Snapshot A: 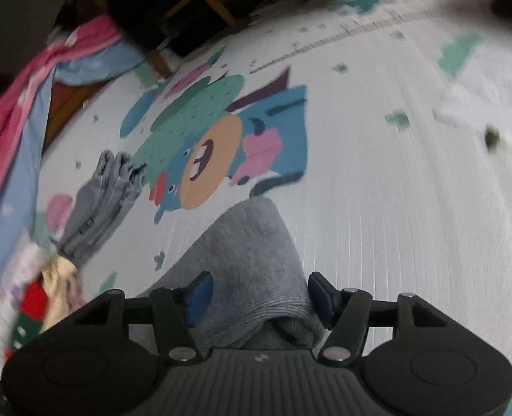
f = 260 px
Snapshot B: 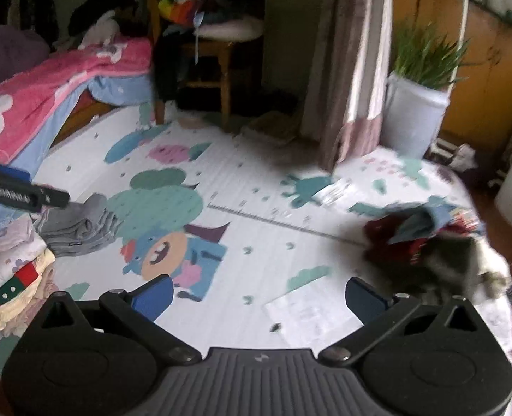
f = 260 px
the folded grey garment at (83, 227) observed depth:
22.9 in
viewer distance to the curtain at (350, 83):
24.8 in
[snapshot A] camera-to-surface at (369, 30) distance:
12.7 in
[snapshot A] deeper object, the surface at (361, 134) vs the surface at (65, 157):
The surface at (65, 157)
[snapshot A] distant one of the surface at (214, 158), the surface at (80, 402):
The surface at (214, 158)
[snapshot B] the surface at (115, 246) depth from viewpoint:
25.9 in
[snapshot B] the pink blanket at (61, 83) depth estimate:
24.3 in
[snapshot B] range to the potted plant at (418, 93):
36.1 in
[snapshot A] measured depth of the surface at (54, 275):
14.0 in
